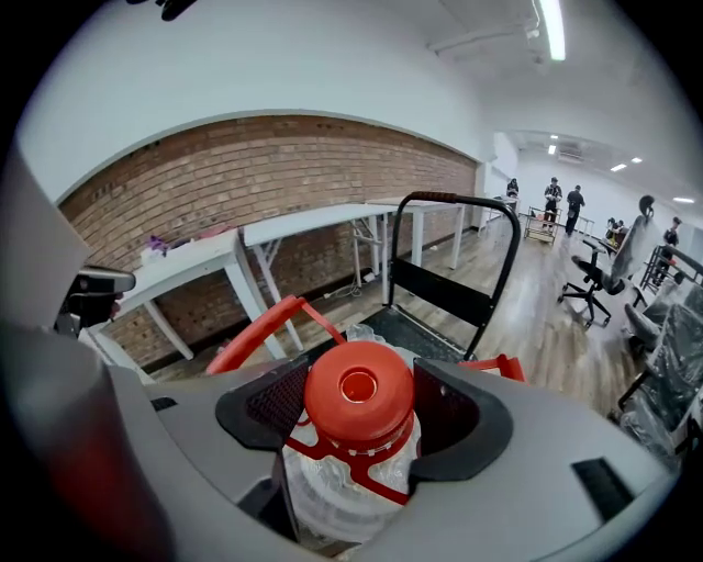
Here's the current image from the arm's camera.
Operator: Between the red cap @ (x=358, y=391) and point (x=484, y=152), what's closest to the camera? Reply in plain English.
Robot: The red cap @ (x=358, y=391) is nearer the lens.
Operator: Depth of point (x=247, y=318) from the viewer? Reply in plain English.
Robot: Roughly 1.161 metres from the viewpoint.
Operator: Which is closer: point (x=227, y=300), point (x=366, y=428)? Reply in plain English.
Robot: Should be point (x=366, y=428).
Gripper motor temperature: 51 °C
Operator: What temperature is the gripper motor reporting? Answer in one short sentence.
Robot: The gripper motor is reporting 51 °C.
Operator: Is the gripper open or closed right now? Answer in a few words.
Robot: Partly open, around a red cap
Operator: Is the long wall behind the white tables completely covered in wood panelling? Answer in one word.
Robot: No
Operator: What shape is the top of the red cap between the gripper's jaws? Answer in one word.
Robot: Round
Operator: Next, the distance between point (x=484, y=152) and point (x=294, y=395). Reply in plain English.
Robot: Approximately 4.077 metres.
